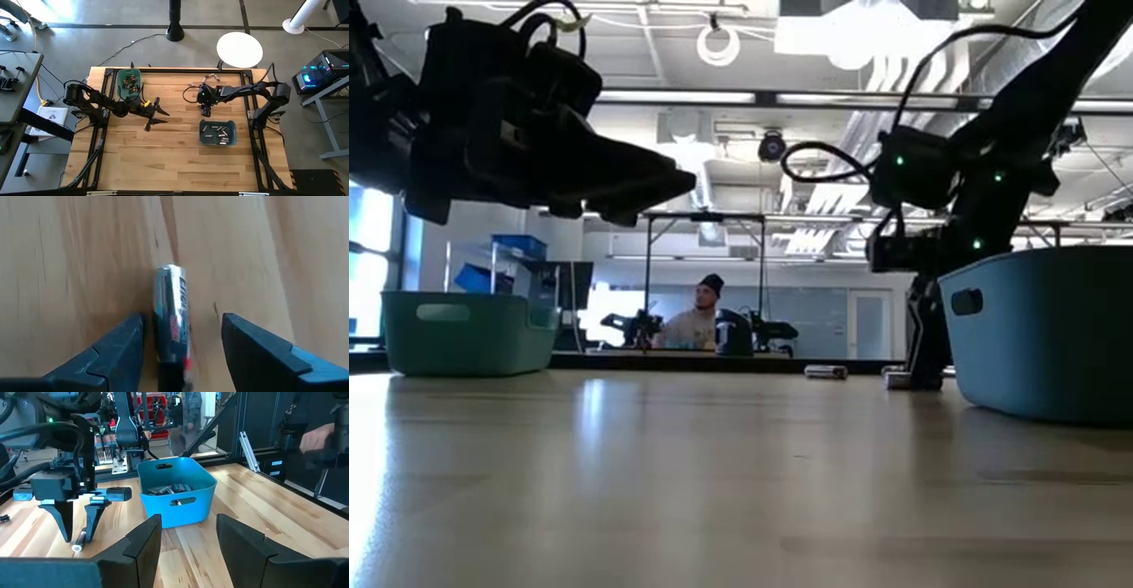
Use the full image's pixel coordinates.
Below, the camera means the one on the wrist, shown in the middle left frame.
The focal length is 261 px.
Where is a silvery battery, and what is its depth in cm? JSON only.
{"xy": [171, 327], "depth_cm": 10.3}
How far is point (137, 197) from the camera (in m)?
0.11
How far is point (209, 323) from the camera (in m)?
0.12
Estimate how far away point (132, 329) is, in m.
0.09
